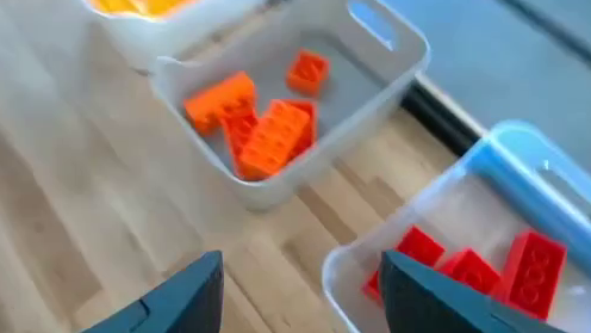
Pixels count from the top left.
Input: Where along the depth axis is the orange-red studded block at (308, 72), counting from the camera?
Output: Roughly 37.1 centimeters.
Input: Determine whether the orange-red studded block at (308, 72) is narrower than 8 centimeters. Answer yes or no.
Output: yes
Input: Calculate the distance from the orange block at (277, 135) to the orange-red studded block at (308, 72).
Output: Approximately 9.0 centimeters.
